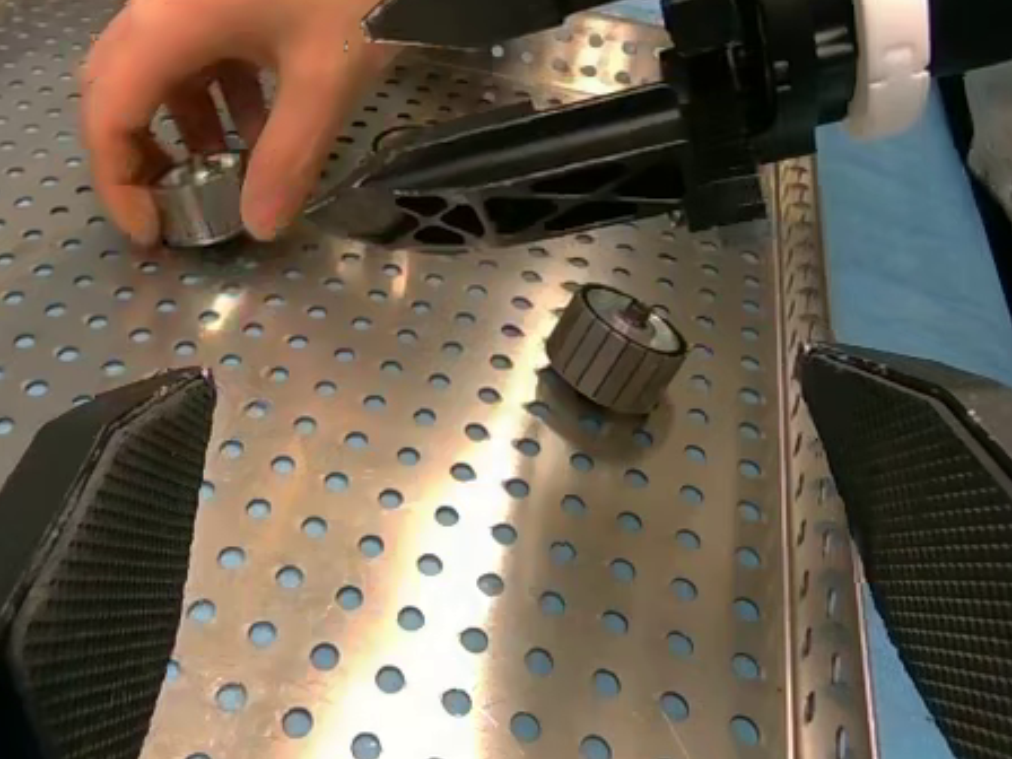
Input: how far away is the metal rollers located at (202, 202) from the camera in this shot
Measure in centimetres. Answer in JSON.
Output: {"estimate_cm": 27.9}
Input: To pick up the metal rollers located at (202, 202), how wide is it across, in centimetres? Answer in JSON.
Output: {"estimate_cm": 2.5}
